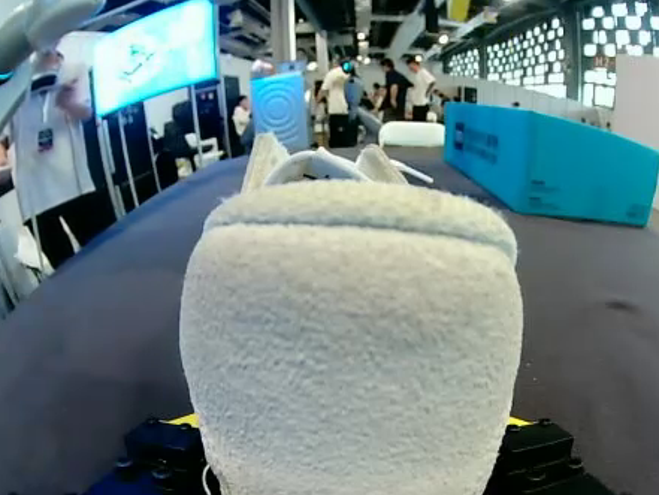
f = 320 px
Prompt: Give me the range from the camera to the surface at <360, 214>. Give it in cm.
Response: About 5.1 centimeters.

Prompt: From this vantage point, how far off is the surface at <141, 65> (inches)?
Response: It's 64.2 inches away.

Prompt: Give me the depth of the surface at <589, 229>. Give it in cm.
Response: Estimated at 31.5 centimeters.

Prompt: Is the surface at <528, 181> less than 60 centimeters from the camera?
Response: Yes

